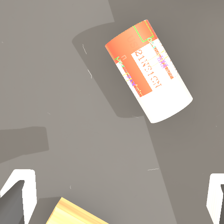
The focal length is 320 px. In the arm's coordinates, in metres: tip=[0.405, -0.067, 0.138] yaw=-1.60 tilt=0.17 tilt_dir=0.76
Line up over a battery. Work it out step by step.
Battery: pixel (149, 72)
Going straight down, the gripper lands at: (139, 126)
Error right in the picture ≈ 0.007 m
Error up in the picture ≈ 0.044 m
Picture right, in the arm's axes = (cos(yaw), sin(yaw)) = (cos(-1.60), sin(-1.60)) = (-0.029, -1.000)
Picture up, in the arm's axes = (-sin(yaw), cos(yaw)) = (1.000, -0.029)
Move = error right × picture right + error up × picture up = 0.007 × (-0.029, -1.000) + 0.044 × (1.000, -0.029) = (0.044, -0.008) m
New position = tip + move = (0.405, -0.067) + (0.044, -0.008) = (0.449, -0.075) m
Distance to move = √(0.044² + (-0.008)²) = 0.045 m
Lined up before the move (within 0.02 m)? 0.045 ≥ 0.02, so no
